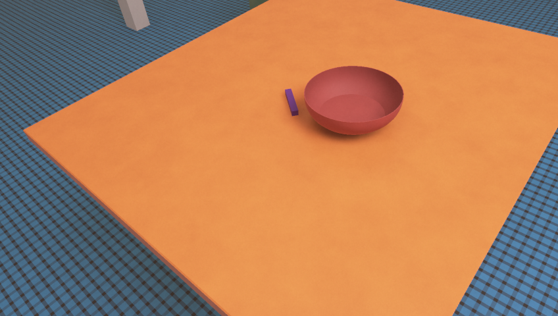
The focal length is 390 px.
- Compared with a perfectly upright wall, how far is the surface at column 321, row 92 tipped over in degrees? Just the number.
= 40
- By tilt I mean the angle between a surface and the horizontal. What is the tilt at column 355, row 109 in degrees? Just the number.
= 0
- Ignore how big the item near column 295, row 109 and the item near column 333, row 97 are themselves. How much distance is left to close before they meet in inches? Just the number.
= 1.0
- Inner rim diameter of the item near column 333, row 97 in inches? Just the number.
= 6.7
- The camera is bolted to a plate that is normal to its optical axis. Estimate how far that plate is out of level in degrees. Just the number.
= 46
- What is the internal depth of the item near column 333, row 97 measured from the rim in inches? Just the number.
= 1.9
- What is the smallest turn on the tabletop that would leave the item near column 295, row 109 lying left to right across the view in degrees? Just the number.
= 81
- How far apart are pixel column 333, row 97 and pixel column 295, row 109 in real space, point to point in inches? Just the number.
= 3.3
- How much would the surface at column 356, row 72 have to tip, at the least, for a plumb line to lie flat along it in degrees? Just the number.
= 9
